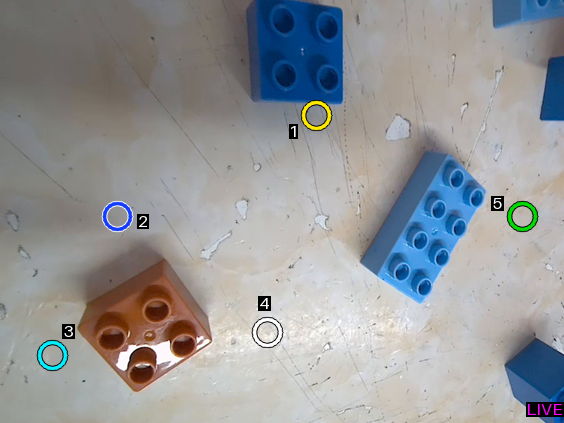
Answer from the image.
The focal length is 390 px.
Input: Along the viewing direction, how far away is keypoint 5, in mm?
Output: 213
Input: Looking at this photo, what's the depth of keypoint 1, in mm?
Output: 174
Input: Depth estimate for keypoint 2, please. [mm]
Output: 163
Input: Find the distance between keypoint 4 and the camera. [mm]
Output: 185
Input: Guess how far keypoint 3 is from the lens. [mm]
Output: 166
